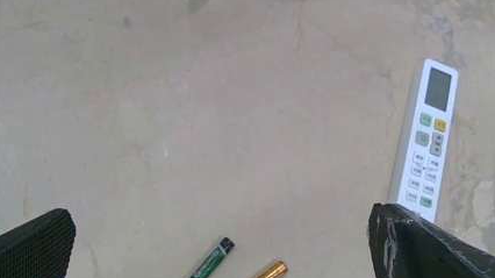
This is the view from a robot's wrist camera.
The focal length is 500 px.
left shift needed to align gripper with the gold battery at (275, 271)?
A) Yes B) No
B)
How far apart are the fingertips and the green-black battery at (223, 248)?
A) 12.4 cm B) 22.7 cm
B)
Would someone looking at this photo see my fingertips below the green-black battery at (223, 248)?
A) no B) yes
A)
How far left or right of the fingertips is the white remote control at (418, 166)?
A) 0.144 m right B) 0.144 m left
A)
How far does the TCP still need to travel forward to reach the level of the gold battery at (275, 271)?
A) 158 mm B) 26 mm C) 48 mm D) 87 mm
D)
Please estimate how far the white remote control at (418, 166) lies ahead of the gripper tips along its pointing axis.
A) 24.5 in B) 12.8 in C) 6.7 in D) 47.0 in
C)
